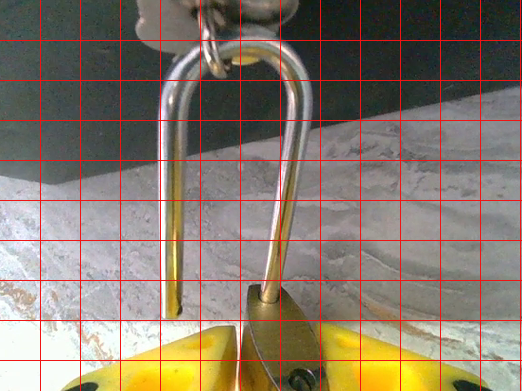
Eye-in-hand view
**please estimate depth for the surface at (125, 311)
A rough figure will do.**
12 centimeters or so.

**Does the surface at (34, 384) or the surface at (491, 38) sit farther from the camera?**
The surface at (34, 384) is farther.

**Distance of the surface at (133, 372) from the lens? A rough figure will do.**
Somewhere near 7 centimeters.

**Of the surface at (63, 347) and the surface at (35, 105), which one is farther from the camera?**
The farther one is the surface at (63, 347).

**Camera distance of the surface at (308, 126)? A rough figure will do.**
6 centimeters from the camera.

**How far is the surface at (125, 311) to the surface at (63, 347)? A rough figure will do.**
It's about 3 centimeters.

